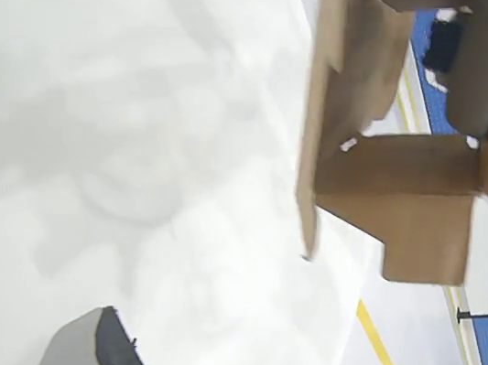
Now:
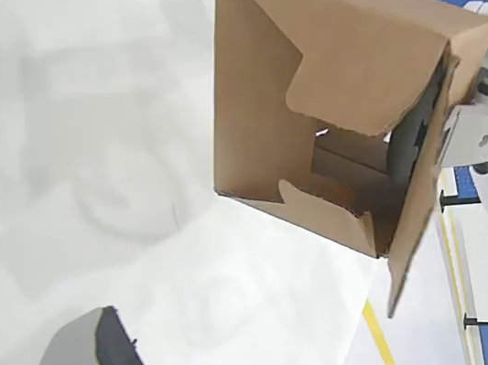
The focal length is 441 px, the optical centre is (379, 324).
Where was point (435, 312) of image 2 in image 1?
[428, 308]
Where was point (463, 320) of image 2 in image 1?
[456, 314]
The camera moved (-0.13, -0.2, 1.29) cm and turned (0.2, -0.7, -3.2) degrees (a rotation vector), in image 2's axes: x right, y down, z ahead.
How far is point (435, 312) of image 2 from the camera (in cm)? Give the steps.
Same point in image 1: (428, 308)
Lens distortion: small
Corrected for the turn = (428, 308) rotated by (-0.2, 0.7, 3.2) degrees = (434, 312)
Parallax in x = 434 − 435 = -1 px, too small to triangulate
Depth by eye ≈ 333.1 cm
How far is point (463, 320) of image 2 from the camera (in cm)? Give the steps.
Same point in image 1: (456, 314)
Lens distortion: small
Corrected for the turn = (456, 314) rotated by (-0.2, 0.7, 3.2) degrees = (462, 320)
Parallax in x = 462 − 463 = -1 px, too small to triangulate
Depth by eye ≈ 404.4 cm
